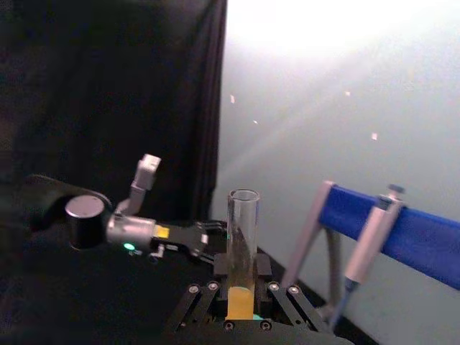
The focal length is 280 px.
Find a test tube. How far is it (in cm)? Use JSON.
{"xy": [238, 269], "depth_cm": 14.4}
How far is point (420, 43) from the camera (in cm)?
46.1
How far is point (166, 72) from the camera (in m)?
1.043
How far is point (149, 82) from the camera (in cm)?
102.3
